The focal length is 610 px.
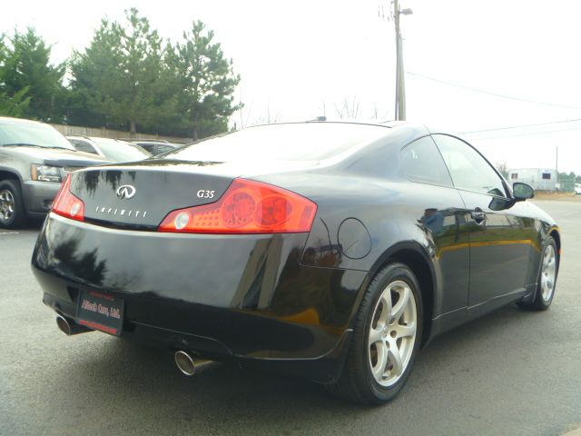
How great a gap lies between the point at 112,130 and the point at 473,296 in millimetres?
40233

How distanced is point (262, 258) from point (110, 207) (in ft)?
2.67

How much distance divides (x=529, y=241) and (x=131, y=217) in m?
3.09

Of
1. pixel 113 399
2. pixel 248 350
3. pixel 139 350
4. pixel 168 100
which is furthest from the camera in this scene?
pixel 168 100

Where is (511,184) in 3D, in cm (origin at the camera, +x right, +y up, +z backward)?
(172, 26, -477)

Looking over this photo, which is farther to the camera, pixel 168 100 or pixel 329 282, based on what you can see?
pixel 168 100

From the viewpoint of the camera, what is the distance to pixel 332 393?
2865 mm

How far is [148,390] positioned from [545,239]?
133 inches

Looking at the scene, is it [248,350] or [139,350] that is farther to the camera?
[139,350]

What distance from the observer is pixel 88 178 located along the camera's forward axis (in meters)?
3.00

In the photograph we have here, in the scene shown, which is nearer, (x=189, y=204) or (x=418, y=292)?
(x=189, y=204)

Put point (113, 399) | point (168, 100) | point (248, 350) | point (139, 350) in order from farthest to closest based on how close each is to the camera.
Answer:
point (168, 100) > point (139, 350) > point (113, 399) > point (248, 350)

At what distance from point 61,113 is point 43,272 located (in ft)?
133

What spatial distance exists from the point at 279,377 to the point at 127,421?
0.88m

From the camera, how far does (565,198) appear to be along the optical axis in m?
45.3

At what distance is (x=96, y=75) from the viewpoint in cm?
4028

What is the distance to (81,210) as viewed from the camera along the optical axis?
2.91 meters

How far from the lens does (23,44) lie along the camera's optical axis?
3750 cm

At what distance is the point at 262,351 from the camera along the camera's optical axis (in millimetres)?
2479

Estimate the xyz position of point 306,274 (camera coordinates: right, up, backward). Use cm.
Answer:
(7, -23, -251)

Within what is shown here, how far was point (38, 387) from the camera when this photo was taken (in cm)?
302

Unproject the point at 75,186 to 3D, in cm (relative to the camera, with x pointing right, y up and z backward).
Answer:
(-108, 16, -307)

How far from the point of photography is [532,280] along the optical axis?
15.5 feet
